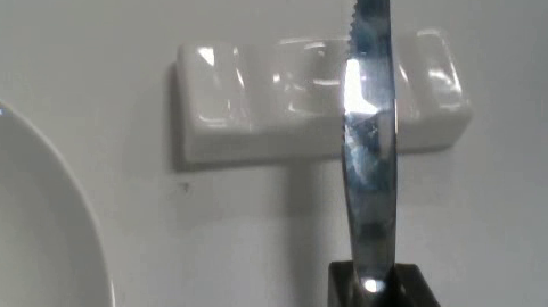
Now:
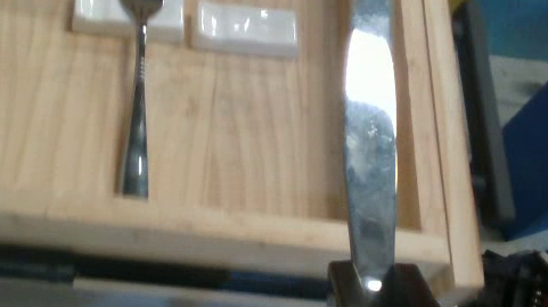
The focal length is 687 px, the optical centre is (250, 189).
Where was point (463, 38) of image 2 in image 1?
out of view
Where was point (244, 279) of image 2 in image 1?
out of view
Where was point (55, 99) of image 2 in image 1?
out of view
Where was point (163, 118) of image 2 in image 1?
out of view
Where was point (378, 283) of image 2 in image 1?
moved
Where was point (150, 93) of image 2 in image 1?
out of view
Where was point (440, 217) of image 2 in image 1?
out of view
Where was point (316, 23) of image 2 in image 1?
out of view
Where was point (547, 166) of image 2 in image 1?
out of view
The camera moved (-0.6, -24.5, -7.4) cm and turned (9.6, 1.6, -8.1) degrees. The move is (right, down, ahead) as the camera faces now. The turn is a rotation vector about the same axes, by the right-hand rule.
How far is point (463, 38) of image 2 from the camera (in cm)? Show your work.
In image 1: out of view, so can't triangulate
Depth by eye ≈ 50.2 cm
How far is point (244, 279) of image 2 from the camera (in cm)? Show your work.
In image 1: out of view, so can't triangulate
Depth by eye ≈ 37.6 cm
